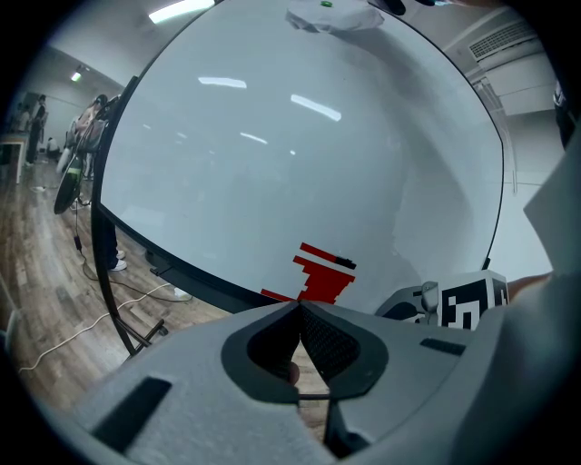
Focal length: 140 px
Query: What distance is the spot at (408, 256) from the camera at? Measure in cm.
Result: 20.5
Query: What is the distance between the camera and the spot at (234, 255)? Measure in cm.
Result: 18.9
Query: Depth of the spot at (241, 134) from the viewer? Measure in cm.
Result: 15.5
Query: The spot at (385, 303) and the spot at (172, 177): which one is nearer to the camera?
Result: spot at (172, 177)
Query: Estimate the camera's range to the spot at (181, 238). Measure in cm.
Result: 17.9
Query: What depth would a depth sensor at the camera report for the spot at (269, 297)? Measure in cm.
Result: 20.5
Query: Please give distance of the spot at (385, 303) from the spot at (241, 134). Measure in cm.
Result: 33.8
